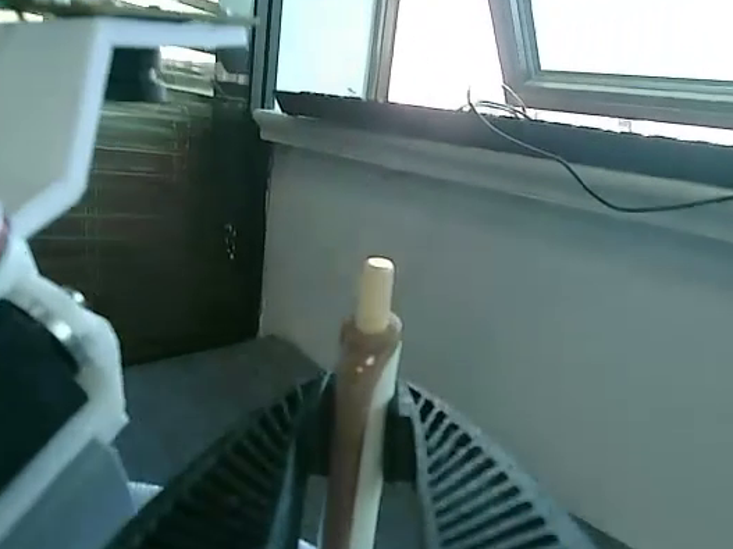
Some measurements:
From this vantage point, how far off is the point at <237, 402>?

600 mm

Based on this photo, what's the distance between the spot @ <356, 413> and the point at <573, 91>?

713 mm

Which one is more distant from the lens: the spot @ <356, 413> or the point at <705, 312>?

the point at <705, 312>

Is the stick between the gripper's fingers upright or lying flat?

Upright

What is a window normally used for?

Letting in light and air

Can you tell how far the point at <417, 132> is from the camera?

521 mm

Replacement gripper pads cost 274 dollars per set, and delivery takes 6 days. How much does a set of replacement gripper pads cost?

A set of replacement gripper pads costs 274 dollars.

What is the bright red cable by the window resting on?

The cable by the window is dark, not bright red, and it rests on the window sill.

